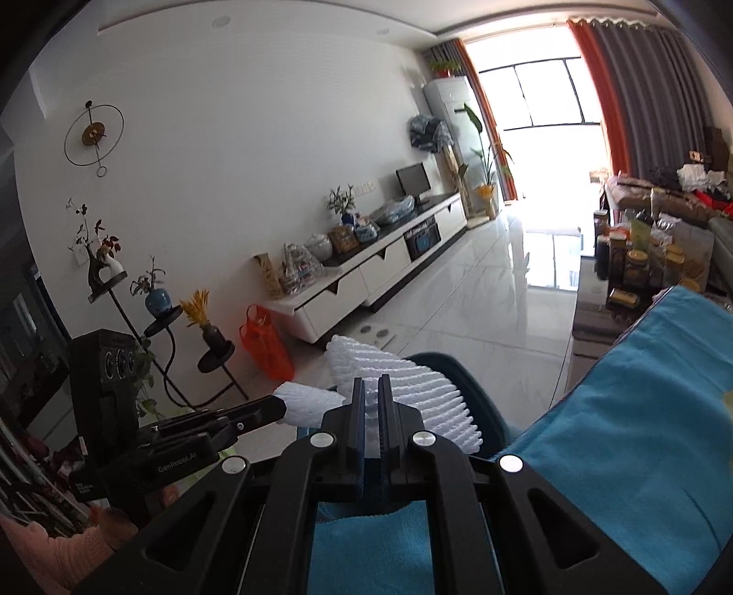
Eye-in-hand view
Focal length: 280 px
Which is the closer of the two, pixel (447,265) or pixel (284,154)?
Pixel (284,154)
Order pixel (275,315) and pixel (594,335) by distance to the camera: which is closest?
Pixel (594,335)
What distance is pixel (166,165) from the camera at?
114cm
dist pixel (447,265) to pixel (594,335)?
165cm
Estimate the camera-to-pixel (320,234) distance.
188cm
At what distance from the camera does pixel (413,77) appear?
241cm
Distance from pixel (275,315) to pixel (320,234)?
65cm
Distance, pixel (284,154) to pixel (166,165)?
82cm
